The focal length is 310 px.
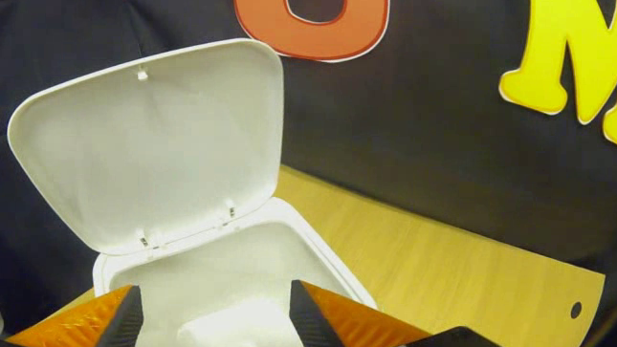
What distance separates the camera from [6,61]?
1.318ft

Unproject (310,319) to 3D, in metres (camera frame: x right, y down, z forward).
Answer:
(0.006, 0.075, 0.127)

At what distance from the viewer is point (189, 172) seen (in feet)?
0.726

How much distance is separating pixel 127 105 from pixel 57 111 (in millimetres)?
43

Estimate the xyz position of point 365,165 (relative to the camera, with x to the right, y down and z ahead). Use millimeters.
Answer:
(118, -16, 615)

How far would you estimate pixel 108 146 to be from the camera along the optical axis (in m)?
0.160

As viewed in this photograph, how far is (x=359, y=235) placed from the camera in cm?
59.8

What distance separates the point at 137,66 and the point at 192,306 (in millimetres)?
384

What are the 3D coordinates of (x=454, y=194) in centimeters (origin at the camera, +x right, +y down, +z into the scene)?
(29.3, 5.0, 55.7)

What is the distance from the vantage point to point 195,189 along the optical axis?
238mm

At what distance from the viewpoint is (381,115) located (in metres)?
0.525

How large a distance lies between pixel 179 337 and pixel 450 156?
56.7 centimetres

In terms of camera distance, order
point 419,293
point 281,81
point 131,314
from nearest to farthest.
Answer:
point 131,314
point 281,81
point 419,293

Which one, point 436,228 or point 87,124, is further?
point 436,228

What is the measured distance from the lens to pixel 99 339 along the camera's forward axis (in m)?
0.078

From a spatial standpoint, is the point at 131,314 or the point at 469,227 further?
the point at 469,227

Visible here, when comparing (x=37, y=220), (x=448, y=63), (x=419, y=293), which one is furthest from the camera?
(x=37, y=220)

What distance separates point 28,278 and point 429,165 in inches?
45.62

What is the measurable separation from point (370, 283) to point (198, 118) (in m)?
0.463

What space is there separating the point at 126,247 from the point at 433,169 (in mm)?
509

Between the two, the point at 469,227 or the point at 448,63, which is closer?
the point at 448,63

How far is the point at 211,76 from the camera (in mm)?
177

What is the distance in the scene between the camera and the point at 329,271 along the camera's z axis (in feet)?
0.858
